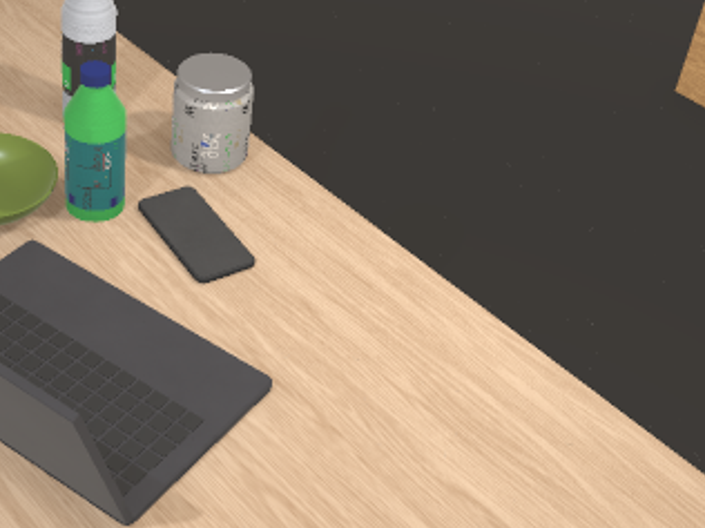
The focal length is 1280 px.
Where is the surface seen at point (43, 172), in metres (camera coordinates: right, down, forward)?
(-0.326, -0.096, 1.324)

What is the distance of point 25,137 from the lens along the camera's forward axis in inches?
55.15

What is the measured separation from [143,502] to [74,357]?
6.84 inches

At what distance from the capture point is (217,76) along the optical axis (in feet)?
4.403

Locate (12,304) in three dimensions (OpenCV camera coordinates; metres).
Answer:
(-0.320, 0.038, 1.182)

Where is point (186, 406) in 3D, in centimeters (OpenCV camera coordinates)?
(-14.6, 12.5, 111.6)

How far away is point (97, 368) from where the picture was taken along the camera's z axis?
1.134 m

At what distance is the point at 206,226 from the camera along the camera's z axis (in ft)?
4.302

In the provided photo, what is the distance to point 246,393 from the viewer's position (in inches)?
44.79

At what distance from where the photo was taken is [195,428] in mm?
1098

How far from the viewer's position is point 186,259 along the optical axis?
49.91 inches

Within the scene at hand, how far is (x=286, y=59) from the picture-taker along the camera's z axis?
9.392ft

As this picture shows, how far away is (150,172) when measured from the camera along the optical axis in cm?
138.1
